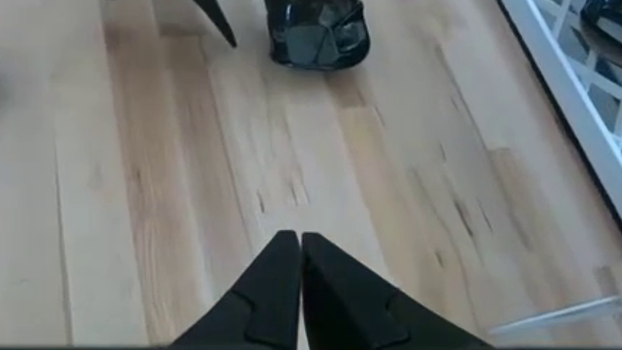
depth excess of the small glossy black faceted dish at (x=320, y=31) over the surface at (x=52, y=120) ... 0.09 m
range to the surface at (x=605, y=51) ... 0.27 m
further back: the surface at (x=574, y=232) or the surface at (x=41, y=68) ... the surface at (x=574, y=232)
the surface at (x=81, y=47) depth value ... 0.33 m
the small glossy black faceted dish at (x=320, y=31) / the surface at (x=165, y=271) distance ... 0.23 m
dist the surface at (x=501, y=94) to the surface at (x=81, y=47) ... 0.37 m
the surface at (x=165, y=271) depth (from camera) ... 0.30 m
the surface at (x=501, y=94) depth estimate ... 0.46 m
